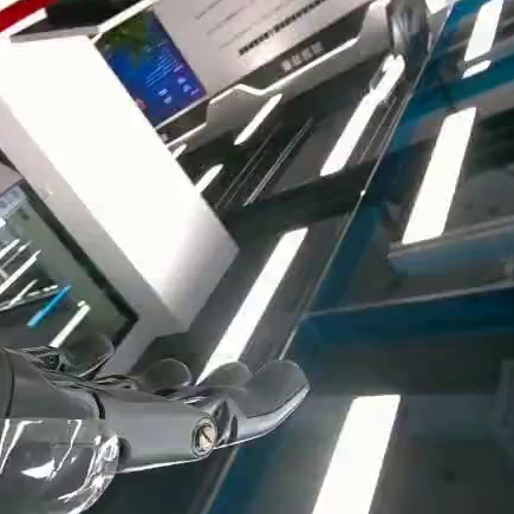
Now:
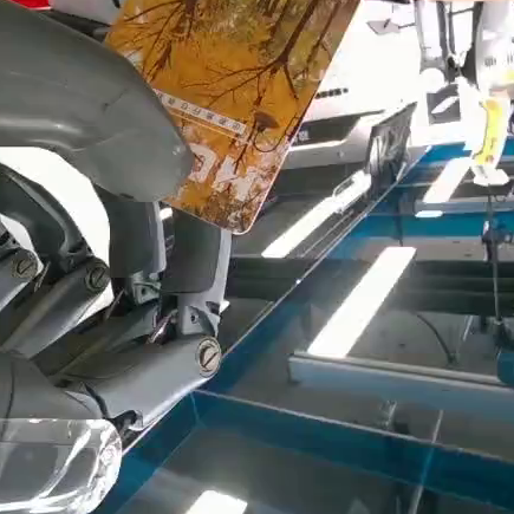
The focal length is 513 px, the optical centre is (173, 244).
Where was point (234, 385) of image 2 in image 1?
[342, 297]
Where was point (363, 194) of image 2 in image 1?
[400, 77]
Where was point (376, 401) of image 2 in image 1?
[490, 263]
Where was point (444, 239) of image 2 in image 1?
[501, 87]
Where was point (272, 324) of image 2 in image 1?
[356, 232]
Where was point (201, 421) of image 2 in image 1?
[323, 340]
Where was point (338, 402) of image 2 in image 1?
[450, 279]
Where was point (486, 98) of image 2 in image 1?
out of view
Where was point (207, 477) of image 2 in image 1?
[348, 389]
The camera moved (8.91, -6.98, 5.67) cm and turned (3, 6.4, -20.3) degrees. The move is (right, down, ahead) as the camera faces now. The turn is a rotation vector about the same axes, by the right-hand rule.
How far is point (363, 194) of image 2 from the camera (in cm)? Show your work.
In image 1: (400, 77)
Lens distortion: small
Corrected for the turn = (400, 77) rotated by (-3, -6.4, 20.3) degrees = (369, 186)
Shift in y = 186 - 194 = -8 px, too small to triangulate
Depth by eye ≈ 447.3 cm
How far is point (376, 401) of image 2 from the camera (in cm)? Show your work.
In image 1: (490, 263)
Lens distortion: small
Corrected for the turn = (490, 263) rotated by (-3, -6.4, 20.3) degrees = (390, 382)
Shift in y = 382 - 401 = -19 px
Pixels from centre = 382 - 244 = 138 px
Depth = (focal length × move down - pixels from centre × move ahead) / shift = (513 × (-6.98) - 138 × 5.67) / (-19) = (-3580.74 - 782.46) / (-19) = -4363.2 / (-19) = 229.6 cm
